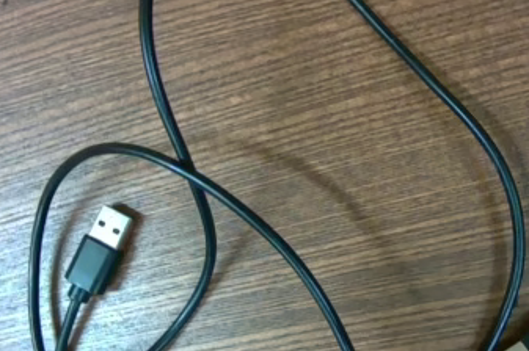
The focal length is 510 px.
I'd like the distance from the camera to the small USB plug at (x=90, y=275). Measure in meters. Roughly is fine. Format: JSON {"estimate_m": 0.18}
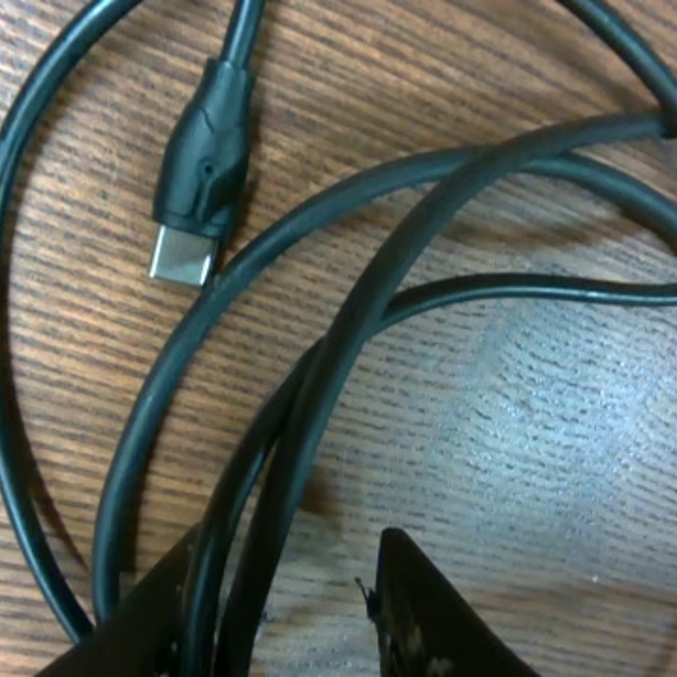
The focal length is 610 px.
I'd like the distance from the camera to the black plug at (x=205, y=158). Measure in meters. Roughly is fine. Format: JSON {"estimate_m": 0.08}
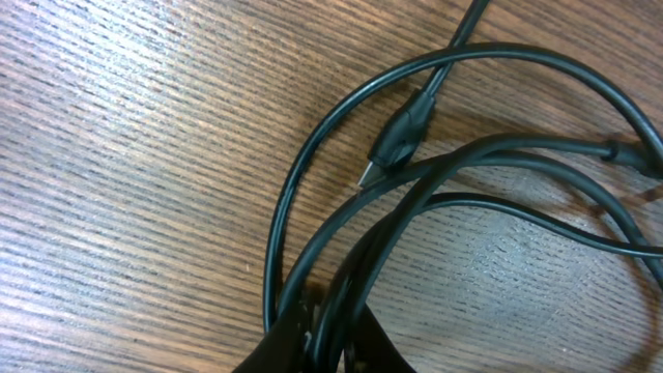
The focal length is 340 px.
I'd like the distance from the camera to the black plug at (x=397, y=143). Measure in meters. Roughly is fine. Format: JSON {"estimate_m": 0.09}
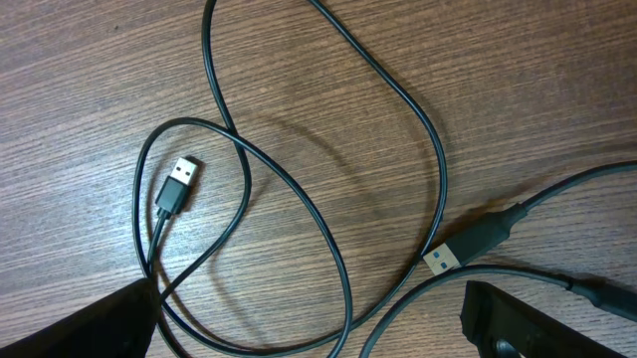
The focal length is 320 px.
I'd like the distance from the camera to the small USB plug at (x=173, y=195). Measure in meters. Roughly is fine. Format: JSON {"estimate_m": 0.18}
